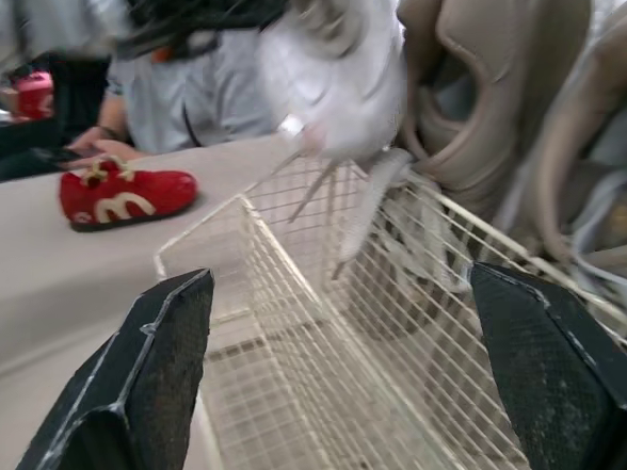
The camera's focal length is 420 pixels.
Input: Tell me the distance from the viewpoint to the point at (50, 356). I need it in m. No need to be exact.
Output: 0.33
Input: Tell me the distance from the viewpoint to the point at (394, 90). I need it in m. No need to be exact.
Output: 0.21
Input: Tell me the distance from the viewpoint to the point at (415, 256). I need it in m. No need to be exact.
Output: 0.24
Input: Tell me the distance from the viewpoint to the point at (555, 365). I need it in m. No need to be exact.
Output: 0.07
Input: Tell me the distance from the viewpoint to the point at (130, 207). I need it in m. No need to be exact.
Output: 0.48
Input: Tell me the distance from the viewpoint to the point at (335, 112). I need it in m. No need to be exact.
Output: 0.21
